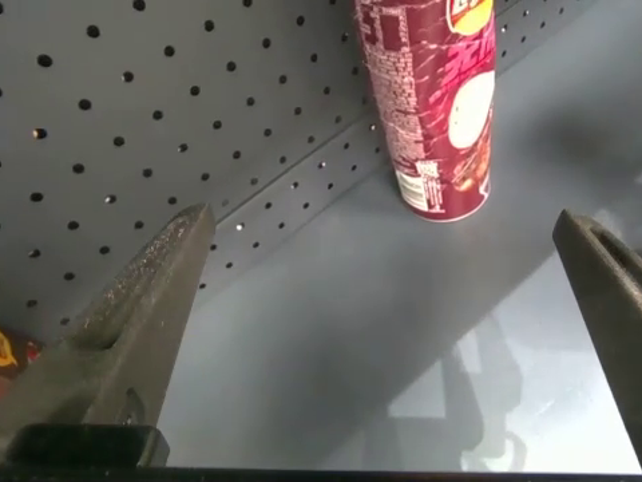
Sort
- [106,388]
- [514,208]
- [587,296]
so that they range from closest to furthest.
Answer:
[106,388] → [587,296] → [514,208]

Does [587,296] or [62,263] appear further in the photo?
[62,263]

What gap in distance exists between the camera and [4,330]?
259 mm

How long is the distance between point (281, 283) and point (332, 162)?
0.098m

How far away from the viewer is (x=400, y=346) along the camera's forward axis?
27.7 cm

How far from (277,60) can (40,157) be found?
0.453 ft

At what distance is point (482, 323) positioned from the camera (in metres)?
0.270

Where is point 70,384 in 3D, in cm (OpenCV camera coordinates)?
(-4.0, 2.3, 7.3)

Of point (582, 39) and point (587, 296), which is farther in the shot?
point (582, 39)

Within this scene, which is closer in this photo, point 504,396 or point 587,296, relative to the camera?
point 587,296

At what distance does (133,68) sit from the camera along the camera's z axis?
229 mm

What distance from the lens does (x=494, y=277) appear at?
286 millimetres

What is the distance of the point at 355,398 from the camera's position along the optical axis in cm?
26.7

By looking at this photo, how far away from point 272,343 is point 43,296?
0.141m

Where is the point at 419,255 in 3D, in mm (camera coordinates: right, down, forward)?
(70, 10, 310)

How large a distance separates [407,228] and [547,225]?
3.84 inches

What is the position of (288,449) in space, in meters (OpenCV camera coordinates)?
(-0.019, 0.124, 0.261)

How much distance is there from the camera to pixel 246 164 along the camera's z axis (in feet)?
0.970

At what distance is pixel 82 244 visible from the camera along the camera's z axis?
266mm

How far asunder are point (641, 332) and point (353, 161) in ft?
0.907

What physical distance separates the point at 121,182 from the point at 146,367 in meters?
0.198

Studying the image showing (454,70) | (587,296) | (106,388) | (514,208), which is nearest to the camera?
(106,388)

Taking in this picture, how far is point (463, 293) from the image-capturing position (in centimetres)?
28.5
